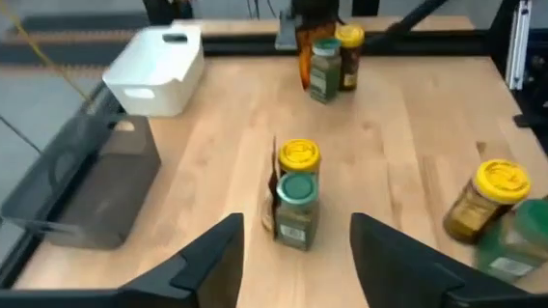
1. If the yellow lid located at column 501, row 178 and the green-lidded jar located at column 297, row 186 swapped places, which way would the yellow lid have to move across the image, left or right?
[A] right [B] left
B
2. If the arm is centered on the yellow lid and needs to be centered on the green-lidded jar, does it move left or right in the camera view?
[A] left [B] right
A
